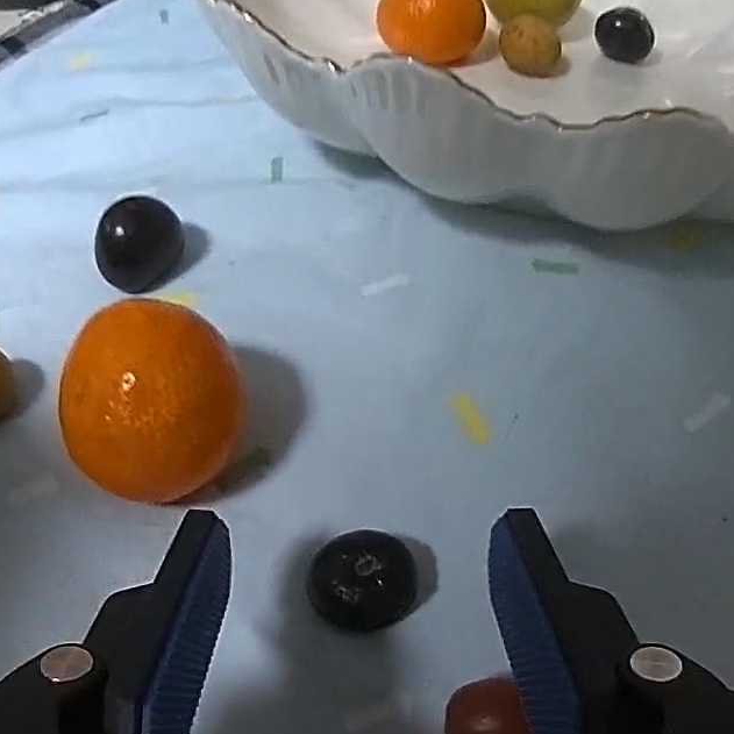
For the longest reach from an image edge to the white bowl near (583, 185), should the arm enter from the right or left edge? left
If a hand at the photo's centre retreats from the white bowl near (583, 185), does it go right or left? left
